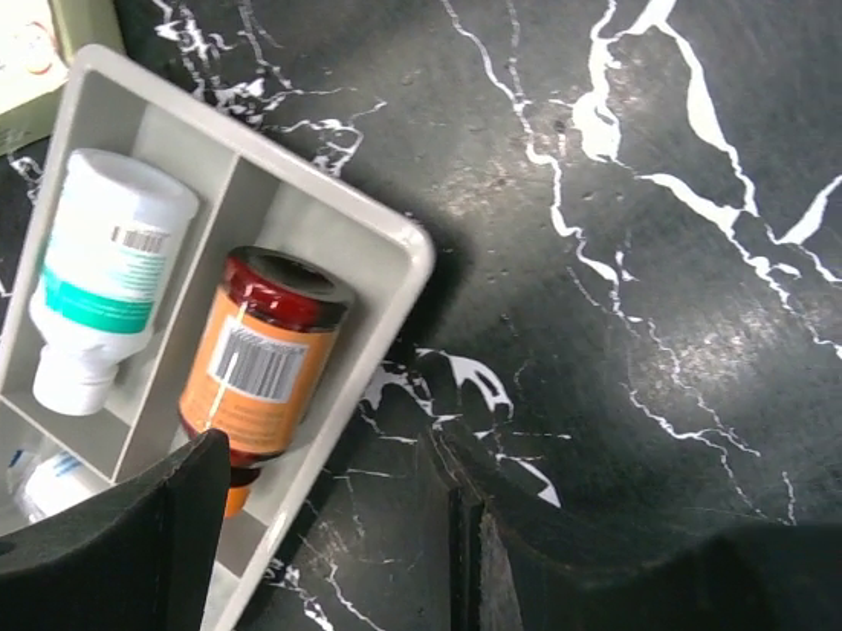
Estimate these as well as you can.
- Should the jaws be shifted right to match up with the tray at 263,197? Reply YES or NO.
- NO.
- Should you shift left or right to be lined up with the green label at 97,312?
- The green label at 97,312? left.
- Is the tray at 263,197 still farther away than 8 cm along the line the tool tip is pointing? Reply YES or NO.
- YES.
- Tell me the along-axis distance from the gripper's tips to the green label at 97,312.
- 7.2 cm.
